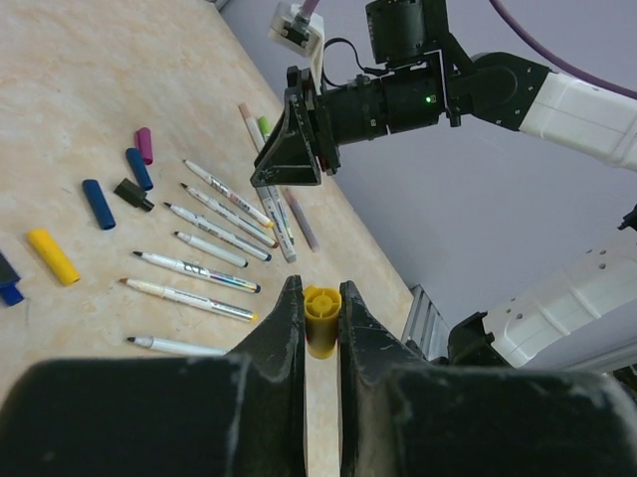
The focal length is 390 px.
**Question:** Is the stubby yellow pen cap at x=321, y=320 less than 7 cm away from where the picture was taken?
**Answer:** no

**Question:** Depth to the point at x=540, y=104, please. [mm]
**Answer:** roughly 342 mm

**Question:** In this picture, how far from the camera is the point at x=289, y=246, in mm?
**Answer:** roughly 491 mm

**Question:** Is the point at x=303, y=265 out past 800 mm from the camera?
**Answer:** no

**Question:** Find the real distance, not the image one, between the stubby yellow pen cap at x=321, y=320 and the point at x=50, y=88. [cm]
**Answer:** roughly 36.0 cm

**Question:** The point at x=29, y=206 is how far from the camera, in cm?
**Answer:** roughly 26.9 cm

